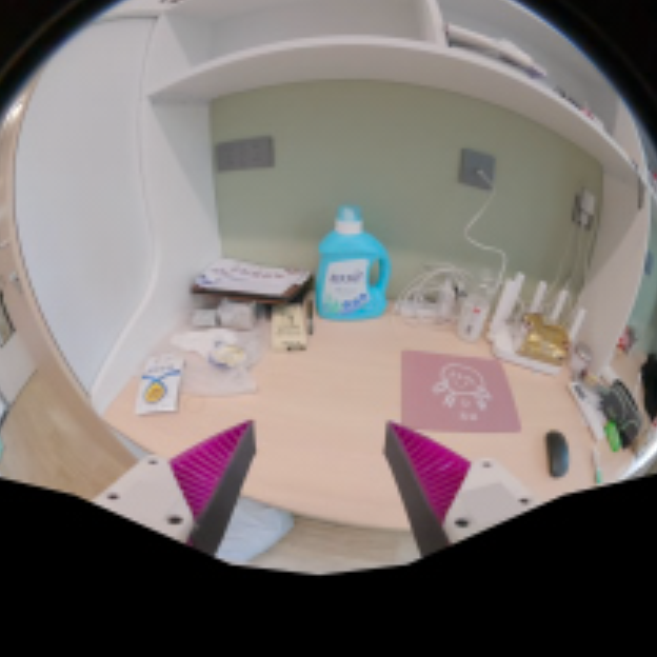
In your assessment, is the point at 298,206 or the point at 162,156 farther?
the point at 298,206

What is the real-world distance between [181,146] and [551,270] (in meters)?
1.049

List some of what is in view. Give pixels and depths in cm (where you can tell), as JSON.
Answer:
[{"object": "pale green back wall", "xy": [361, 146], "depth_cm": 55.1}, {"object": "white shelf", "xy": [298, 67]}, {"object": "light wooden table", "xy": [320, 399], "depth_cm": 50.0}, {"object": "blue bottle", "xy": [352, 273], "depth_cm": 62.0}, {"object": "pink mouse mat", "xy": [459, 386], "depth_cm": 52.2}]

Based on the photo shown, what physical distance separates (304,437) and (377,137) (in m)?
0.655

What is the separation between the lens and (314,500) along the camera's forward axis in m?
0.346

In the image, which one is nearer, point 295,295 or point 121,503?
point 121,503

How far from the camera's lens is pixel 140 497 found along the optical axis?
0.064 meters

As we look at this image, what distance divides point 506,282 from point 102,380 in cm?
90.7

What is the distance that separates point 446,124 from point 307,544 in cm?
141.8

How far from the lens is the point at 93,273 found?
14.45 inches

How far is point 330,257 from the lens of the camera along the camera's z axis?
1.961 ft

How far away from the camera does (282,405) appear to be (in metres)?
0.486

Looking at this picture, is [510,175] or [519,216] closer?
[510,175]

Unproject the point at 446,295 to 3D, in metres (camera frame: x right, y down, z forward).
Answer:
(0.301, -0.083, 0.654)

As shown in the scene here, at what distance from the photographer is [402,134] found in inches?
20.07

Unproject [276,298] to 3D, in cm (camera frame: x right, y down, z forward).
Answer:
(-11.9, -6.9, 62.4)

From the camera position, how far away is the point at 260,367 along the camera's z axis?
0.561 metres

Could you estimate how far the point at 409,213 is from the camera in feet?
2.047
